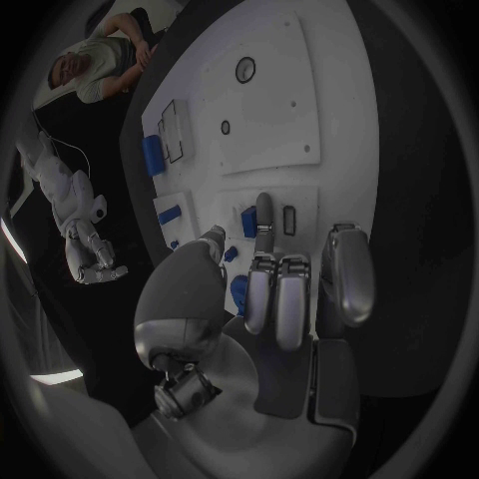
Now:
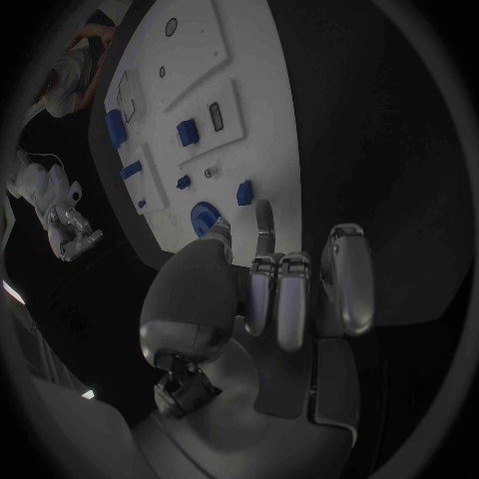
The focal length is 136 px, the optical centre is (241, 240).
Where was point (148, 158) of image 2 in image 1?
[190, 209]
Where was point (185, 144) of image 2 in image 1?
[248, 236]
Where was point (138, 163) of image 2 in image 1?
[177, 208]
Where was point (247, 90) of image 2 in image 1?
[328, 207]
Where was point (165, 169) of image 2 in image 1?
[209, 228]
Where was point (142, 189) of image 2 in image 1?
[178, 234]
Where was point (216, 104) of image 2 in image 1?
[292, 208]
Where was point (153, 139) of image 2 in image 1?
[199, 192]
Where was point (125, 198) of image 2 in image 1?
[152, 219]
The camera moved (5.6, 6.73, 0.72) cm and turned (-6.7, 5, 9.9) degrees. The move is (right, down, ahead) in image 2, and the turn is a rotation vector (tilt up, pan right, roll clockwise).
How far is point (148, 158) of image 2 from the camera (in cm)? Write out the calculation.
Match in image 1: (190, 209)
Lens distortion: too large to triangulate
Depth by eye: about 18.7 cm
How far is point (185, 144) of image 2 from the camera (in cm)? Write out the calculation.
Match in image 1: (248, 236)
Lens distortion: too large to triangulate
Depth by eye: about 13.1 cm
